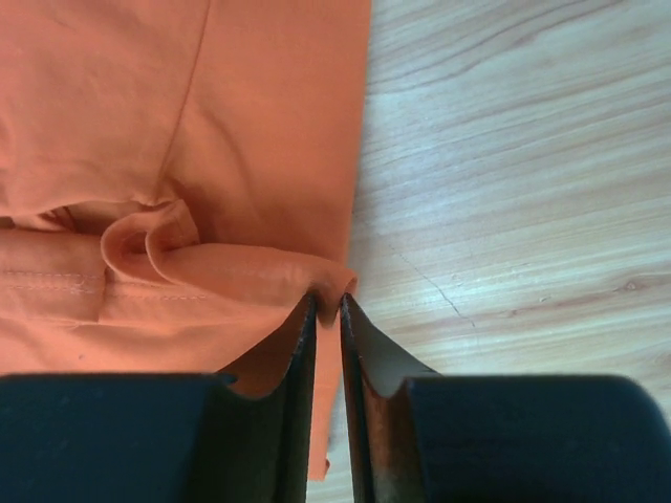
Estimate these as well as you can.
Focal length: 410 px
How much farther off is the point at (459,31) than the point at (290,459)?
The front-to-back separation from the point at (290,459) back to the point at (459,31) is 68 mm.
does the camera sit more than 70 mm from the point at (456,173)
yes
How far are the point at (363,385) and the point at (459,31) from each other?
Going straight from the point at (363,385) to the point at (459,31) covers 127 mm.
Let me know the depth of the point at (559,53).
The point at (559,53) is at a depth of 143 mm.
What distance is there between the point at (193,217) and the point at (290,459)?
The segment joining the point at (193,217) and the point at (290,459) has a length of 115 mm.
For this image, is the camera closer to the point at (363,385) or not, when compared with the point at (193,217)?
yes
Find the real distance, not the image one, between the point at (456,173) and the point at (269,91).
The direct distance between the point at (456,173) and the point at (269,91) works out to 80 mm.
